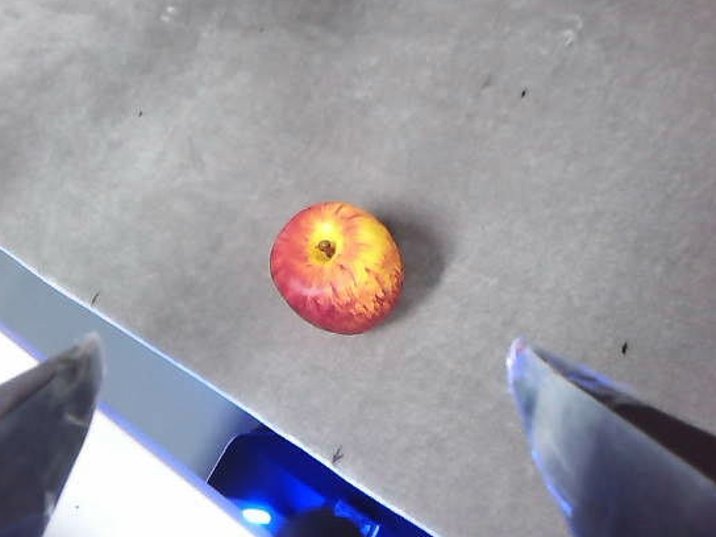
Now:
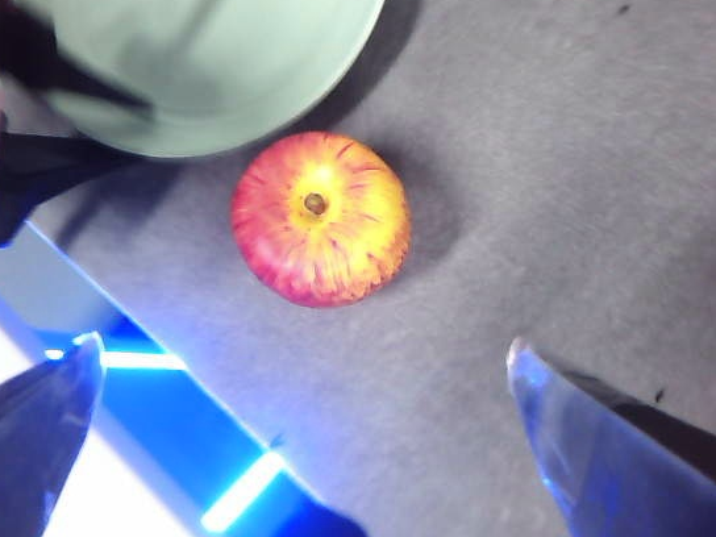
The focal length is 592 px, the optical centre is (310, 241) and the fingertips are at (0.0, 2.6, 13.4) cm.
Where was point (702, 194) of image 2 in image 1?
[613, 196]
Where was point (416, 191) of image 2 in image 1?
[406, 243]
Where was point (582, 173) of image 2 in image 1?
[521, 203]
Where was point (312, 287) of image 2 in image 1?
[332, 301]
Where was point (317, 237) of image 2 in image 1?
[330, 266]
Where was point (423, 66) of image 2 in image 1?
[394, 160]
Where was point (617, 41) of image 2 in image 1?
[524, 114]
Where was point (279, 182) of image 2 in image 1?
[299, 237]
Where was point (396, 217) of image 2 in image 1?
[383, 244]
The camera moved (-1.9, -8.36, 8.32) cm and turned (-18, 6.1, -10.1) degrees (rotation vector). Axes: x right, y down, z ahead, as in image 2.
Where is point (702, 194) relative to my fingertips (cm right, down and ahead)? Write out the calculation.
Same point in image 1: (613, 196)
Lens distortion: small
Corrected for the turn = (613, 196) rotated by (18, -6.1, 10.1) degrees = (572, 57)
Disparity in y = 57 − 194 = -137 px
Pixels from centre = 57 − 241 = -184 px
Depth = (focal length × move down − pixels from centre × move ahead) ÷ disparity = (592 × (-8.36) − (-184) × 8.32) ÷ (-137) = (-4949.12 − (-1530.88)) ÷ (-137) = -3418.24 ÷ (-137) = 25.0 cm
Right of the camera ≈ 16.4 cm
Down from the camera ≈ -2.0 cm
Offset = (right, down, depth) − fingertips = (16.4, -2.0, 25.0) − (0.0, 2.6, 13.4) = (16.4, -4.6, 11.6) cm
If I closed now, would that point be between the fingertips? no
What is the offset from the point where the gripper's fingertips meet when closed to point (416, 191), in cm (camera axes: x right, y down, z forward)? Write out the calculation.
Same point in image 1: (406, 243)
Lens distortion: small
Corrected for the turn = (406, 243) rotated by (18, -6.1, 10.1) degrees = (360, 65)
Disparity in y = 65 − 191 = -126 px
Pixels from centre = 65 − 241 = -176 px
Depth = (focal length × move down − pixels from centre × move ahead) ÷ disparity = (592 × (-8.36) − (-176) × 8.32) ÷ (-126) = (-4949.12 − (-1464.32)) ÷ (-126) = -3484.8 ÷ (-126) = 27.7 cm
Right of the camera = (x − centre x) × depth ÷ focal length = (416 − 310) × 27.7 ÷ 592 = 5.0 cm
Down from the camera = (y − centre y) × depth ÷ focal length = (191 − 241) × 27.7 ÷ 592 = -2.3 cm
Offset = (right, down, depth) − fingertips = (5.0, -2.3, 27.7) − (0.0, 2.6, 13.4) = (5.0, -4.9, 14.3) cm
If I closed now, would that point be between the fingertips? no
